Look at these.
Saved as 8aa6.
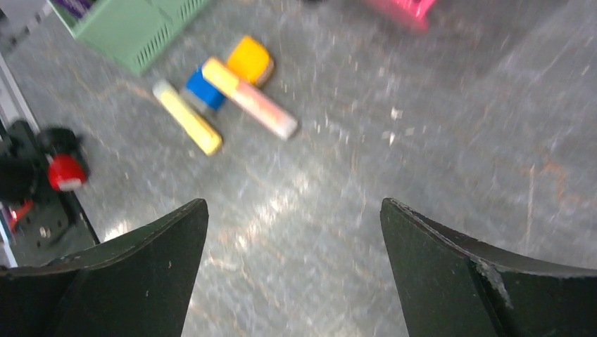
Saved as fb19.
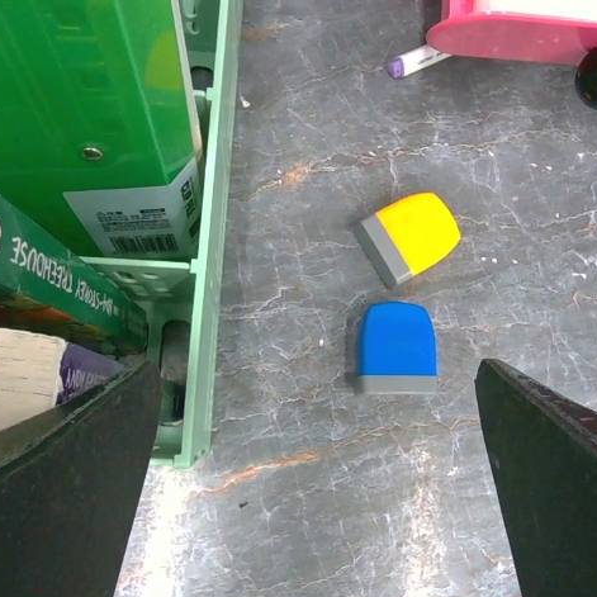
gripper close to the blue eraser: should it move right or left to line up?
right
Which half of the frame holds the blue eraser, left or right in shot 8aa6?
left
